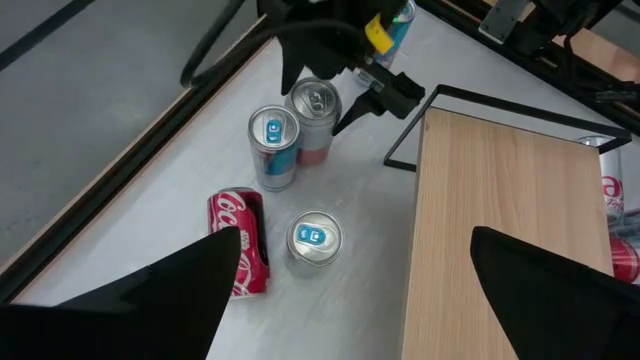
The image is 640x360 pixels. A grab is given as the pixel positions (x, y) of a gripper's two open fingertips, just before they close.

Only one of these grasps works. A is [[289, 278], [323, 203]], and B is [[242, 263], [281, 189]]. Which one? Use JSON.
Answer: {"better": "A", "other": "misses"}

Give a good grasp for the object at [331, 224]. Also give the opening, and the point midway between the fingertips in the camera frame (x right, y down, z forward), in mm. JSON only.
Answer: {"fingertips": [[282, 221], [343, 262]], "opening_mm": 73, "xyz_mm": [-10, 59, 322]}

